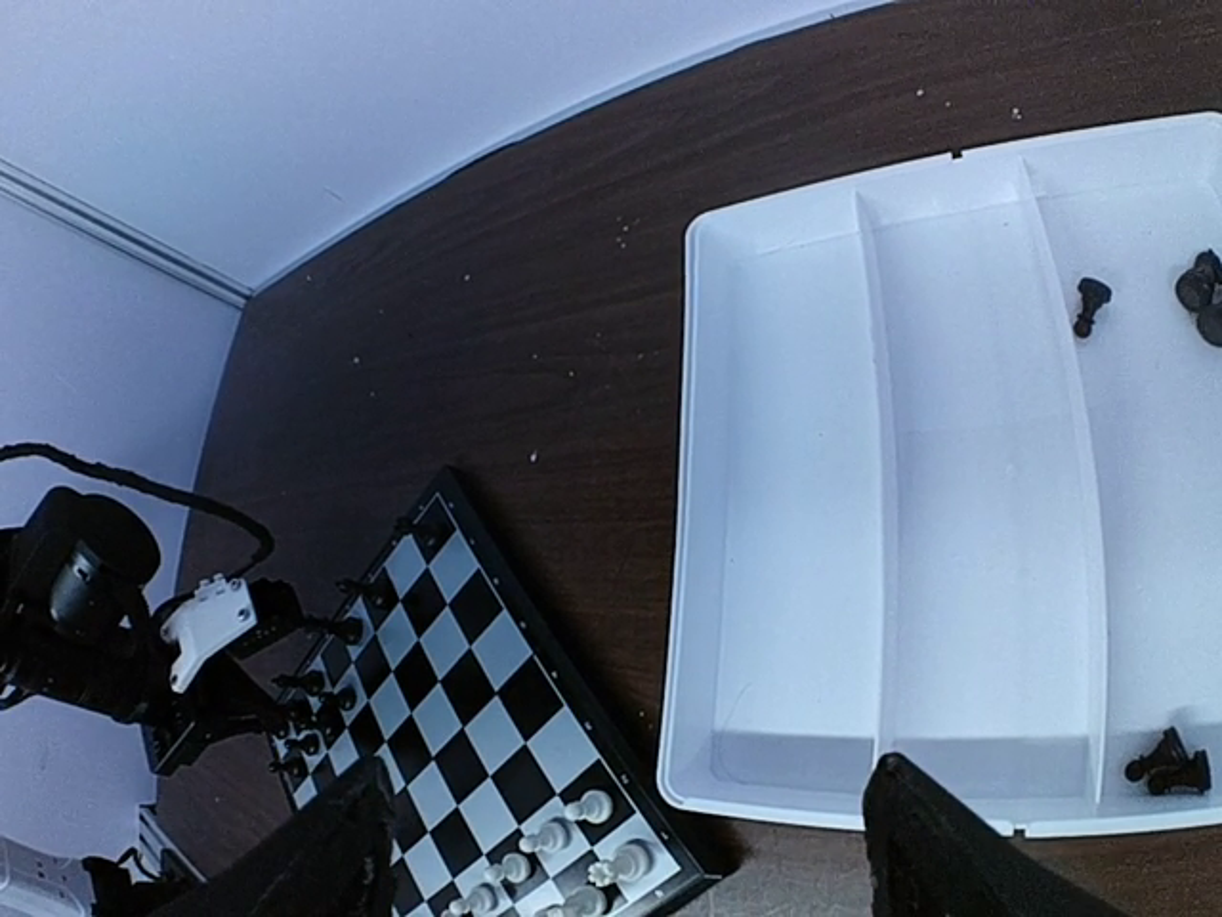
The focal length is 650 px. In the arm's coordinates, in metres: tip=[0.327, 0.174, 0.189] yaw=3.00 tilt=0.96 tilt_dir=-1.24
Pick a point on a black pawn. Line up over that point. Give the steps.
Black pawn: pixel (1138, 772)
Going straight down, the gripper lands at: (876, 735)
Offset right in the picture ≈ 0.102 m
Offset up in the picture ≈ -0.031 m
Picture right, in the arm's axes = (cos(yaw), sin(yaw)) = (cos(3.00), sin(3.00)) = (-0.990, 0.141)
Picture up, in the arm's axes = (-sin(yaw), cos(yaw)) = (-0.141, -0.990)
Move = offset right · picture right + offset up · picture up = 0.102 · (-0.990, 0.141) + (-0.031) · (-0.141, -0.990) = (-0.097, 0.045) m
Target = tip + move = (0.327, 0.174) + (-0.097, 0.045) = (0.230, 0.219) m
Distance to move = √((-0.097)² + 0.045²) = 0.107 m
Lined up before moving (within 0.02 m)? 0.107 ≥ 0.02, so no
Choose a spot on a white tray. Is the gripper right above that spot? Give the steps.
White tray: pixel (948, 562)
Going straight down, the gripper lands at: (876, 735)
Offset right in the picture ≈ 0.037 m
Offset up in the picture ≈ 0.064 m
Picture right, in the arm's axes = (cos(yaw), sin(yaw)) = (cos(3.00), sin(3.00)) = (-0.990, 0.141)
Picture up, in the arm's axes = (-sin(yaw), cos(yaw)) = (-0.141, -0.990)
Move = offset right · picture right + offset up · picture up = 0.037 · (-0.990, 0.141) + 0.064 · (-0.141, -0.990) = (-0.046, -0.058) m
Target = tip + move = (0.327, 0.174) + (-0.046, -0.058) = (0.281, 0.116) m
Distance to move = √((-0.046)² + (-0.058)²) = 0.074 m
Lined up (within 0.02 m)? 0.074 ≥ 0.02, so no
